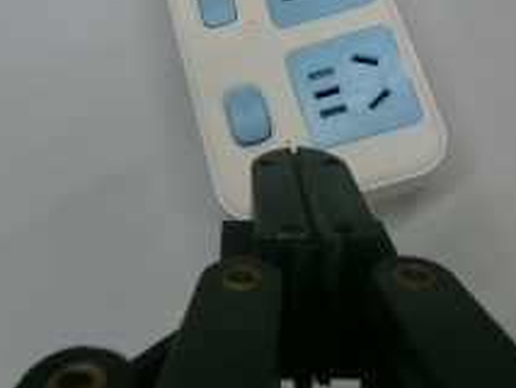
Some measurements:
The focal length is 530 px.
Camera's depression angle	76°
